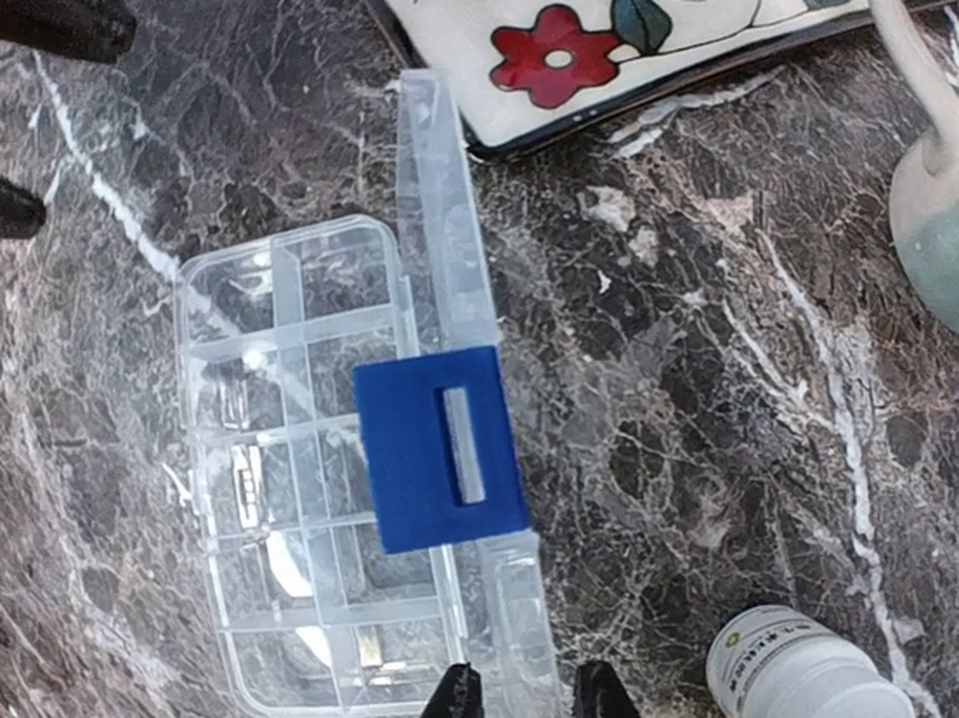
**If this photo were mirrored horizontally, would the small white bottle near (814, 710) appear to the left or right of the blue latch?**
left

**If the small white bottle near (814, 710) and the blue latch were packed into a tray keeping their left-to-right order from the photo, which end would the small white bottle near (814, 710) go in, right or left?**
right

